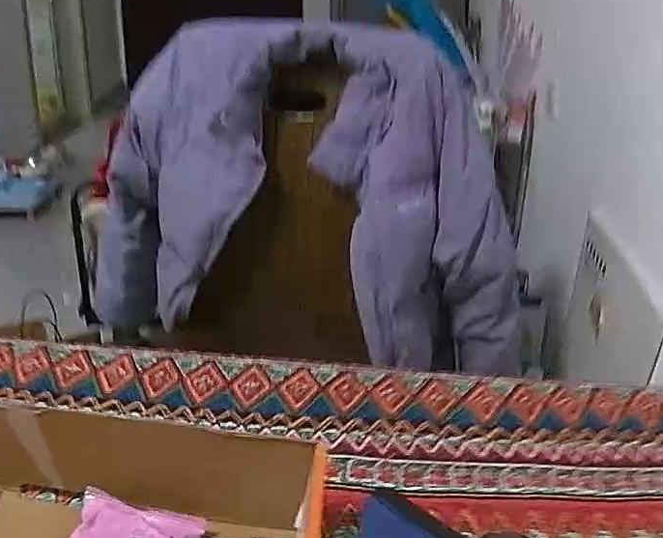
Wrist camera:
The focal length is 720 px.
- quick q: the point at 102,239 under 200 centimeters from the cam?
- yes
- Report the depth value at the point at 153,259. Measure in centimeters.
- Around 127.8 centimeters.
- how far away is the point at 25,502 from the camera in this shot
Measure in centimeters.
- 40.7 centimeters.
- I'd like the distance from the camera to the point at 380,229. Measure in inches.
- It's about 42.3 inches away.
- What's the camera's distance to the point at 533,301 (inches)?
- The depth is 64.8 inches.
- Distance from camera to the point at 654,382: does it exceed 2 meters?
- no
